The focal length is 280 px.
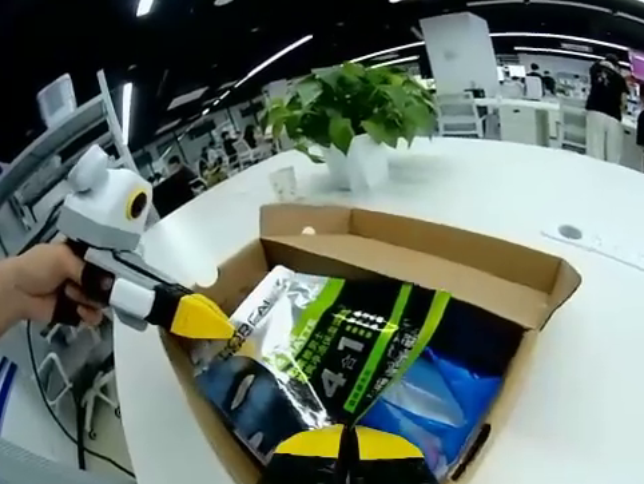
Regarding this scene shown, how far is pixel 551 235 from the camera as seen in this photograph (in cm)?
30.5

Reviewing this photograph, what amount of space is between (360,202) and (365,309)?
1.463ft

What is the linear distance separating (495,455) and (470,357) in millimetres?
78

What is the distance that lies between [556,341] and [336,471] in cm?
23.8

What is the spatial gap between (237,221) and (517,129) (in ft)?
9.217

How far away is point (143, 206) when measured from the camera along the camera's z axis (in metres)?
0.208

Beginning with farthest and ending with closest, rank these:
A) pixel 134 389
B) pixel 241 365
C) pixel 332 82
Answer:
pixel 332 82 → pixel 134 389 → pixel 241 365

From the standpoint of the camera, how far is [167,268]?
65.0 cm

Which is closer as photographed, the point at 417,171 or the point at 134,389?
the point at 134,389

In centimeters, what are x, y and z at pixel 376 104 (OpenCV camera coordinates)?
(10.1, -28.3, 52.0)

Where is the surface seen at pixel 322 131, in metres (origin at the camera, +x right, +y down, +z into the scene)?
(-0.002, -0.228, 0.551)

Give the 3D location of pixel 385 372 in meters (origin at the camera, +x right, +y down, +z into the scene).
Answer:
(0.029, 0.060, 0.119)

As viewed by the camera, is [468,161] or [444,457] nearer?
[444,457]

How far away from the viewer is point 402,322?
13.1 centimetres

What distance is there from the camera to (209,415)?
0.152 m

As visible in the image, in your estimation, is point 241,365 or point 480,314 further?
point 241,365

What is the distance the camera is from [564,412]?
4.82 inches

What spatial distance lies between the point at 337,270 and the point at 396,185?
0.434 metres

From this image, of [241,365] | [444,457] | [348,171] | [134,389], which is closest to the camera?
[444,457]

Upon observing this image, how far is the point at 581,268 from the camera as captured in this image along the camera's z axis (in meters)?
0.235

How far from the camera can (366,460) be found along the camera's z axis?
66 mm

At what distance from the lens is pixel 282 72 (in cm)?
543.9

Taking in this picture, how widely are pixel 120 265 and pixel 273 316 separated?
0.412ft
